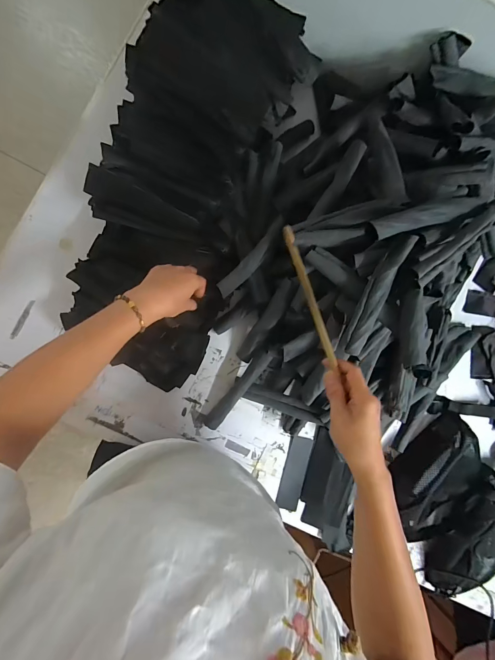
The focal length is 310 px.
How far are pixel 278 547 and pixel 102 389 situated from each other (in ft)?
1.54

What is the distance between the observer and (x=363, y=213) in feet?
1.50

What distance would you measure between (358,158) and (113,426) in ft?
2.14

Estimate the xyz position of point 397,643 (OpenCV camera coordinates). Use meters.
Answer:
(0.158, 0.330, 0.329)

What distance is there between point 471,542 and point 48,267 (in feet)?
3.38

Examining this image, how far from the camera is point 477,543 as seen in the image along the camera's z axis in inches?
25.68

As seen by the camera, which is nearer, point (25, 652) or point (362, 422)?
point (25, 652)

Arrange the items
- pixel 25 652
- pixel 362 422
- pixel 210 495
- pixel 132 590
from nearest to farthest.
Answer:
1. pixel 25 652
2. pixel 132 590
3. pixel 210 495
4. pixel 362 422

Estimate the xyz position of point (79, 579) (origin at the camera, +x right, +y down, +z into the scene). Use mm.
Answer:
(-103, 153, 191)

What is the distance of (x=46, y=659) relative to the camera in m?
0.16

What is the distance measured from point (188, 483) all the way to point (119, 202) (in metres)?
0.46

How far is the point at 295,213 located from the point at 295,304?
16.3 centimetres

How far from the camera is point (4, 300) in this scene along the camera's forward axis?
23.78 inches

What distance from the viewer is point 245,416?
64.3cm

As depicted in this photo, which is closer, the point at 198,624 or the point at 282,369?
the point at 198,624

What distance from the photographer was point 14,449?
1.064 feet

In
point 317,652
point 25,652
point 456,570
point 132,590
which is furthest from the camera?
point 456,570

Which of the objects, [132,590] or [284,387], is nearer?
[132,590]

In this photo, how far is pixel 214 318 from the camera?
0.62m

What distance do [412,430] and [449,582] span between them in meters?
0.33

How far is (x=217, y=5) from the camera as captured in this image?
433mm

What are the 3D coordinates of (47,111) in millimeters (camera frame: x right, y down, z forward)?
(-880, -962, 1376)

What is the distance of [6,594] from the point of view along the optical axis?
0.18 meters
